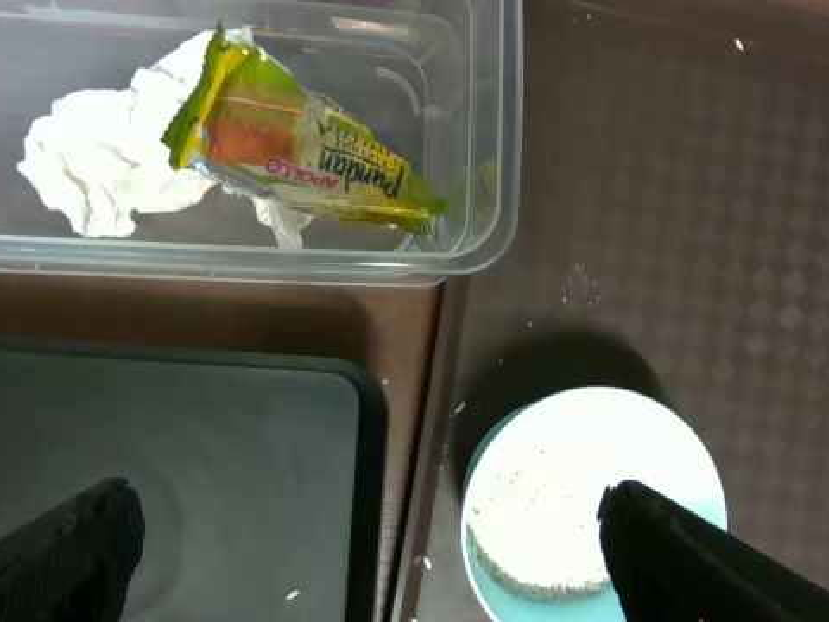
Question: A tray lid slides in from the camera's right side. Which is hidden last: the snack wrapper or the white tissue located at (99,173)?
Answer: the white tissue

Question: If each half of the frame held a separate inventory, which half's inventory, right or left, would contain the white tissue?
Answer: left

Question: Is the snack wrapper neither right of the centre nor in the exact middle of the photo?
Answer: yes

